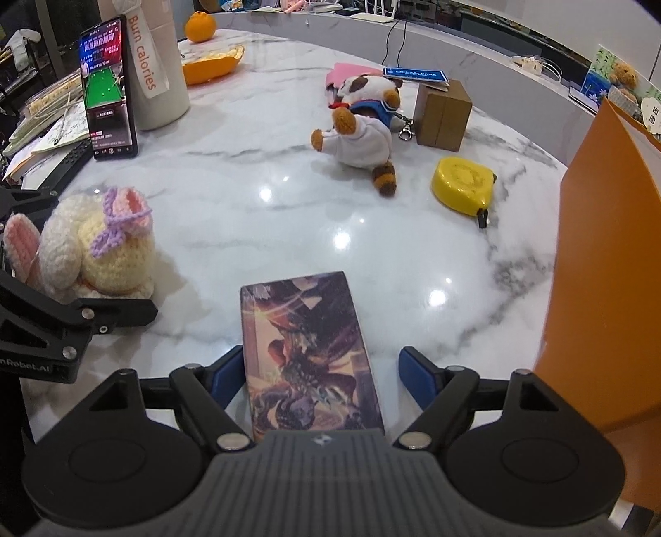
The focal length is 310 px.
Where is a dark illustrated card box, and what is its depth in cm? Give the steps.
Pixel: (310, 351)
Edge pixels: (244, 364), (366, 349)
Size in the image = sqrt((366 - 244)^2 + (364 - 349)^2) = 123 px
True size: about 5.0 cm
Distance = focal length * true size / size in the image = 310 * 5.0 / 123 = 12.6 cm
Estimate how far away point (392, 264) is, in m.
0.196
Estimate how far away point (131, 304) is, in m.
0.146
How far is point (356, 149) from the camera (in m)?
0.212
